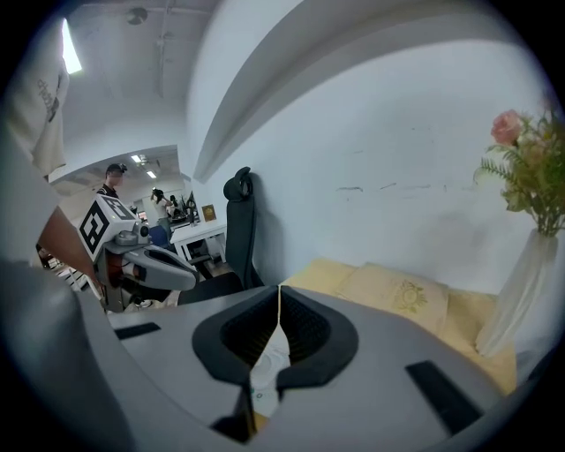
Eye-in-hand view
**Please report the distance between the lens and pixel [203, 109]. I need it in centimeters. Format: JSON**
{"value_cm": 72.3}

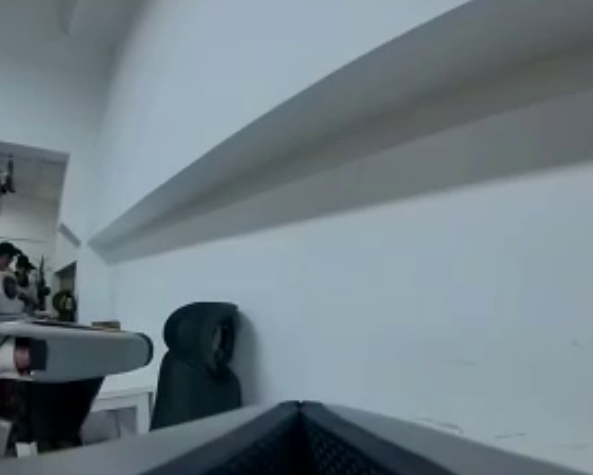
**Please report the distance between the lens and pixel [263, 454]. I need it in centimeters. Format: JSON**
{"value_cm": 8.5}

